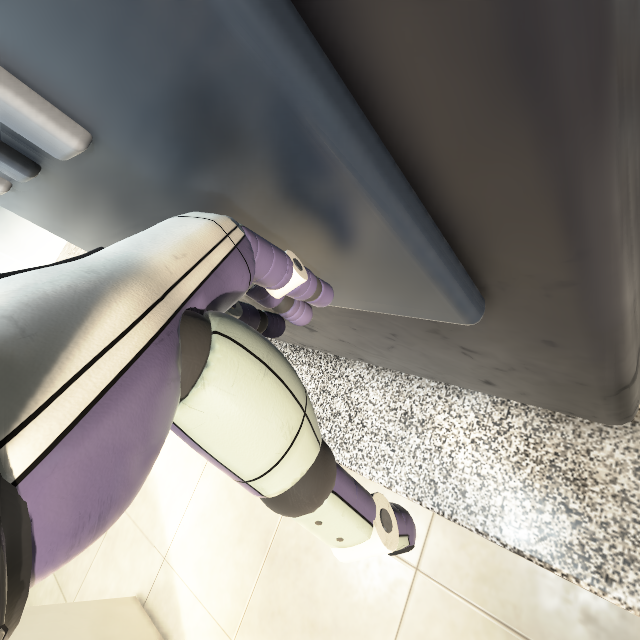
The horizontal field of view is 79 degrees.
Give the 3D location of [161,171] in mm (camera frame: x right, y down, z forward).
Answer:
(-75, -70, 184)

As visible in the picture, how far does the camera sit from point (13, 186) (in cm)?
32.0

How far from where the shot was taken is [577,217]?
137mm

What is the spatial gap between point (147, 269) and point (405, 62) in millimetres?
87

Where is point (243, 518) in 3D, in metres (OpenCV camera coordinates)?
(-0.345, 0.894, 1.752)

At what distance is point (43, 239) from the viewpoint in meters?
2.51

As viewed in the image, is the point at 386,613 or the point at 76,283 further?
the point at 386,613

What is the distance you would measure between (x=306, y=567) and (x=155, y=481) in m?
1.17

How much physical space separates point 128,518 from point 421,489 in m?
2.35

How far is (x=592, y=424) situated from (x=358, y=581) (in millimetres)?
1245

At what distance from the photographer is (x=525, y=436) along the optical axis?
1.421 ft

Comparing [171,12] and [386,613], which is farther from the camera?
[386,613]

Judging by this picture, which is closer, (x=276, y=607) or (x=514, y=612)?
(x=514, y=612)

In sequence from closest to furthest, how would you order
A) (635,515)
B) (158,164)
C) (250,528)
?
(158,164)
(635,515)
(250,528)

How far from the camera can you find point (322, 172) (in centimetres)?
13.5

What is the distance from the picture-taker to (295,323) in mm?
212

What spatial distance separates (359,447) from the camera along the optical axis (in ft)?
1.80

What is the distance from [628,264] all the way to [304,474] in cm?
17.6

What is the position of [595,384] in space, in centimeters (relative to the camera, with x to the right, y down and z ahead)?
(20.1, 4.7, 28.4)

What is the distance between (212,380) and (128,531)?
264.2cm

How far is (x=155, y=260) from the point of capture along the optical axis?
0.08 meters

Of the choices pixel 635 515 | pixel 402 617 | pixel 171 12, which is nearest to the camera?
pixel 171 12

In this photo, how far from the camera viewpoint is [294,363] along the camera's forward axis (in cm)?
69.3
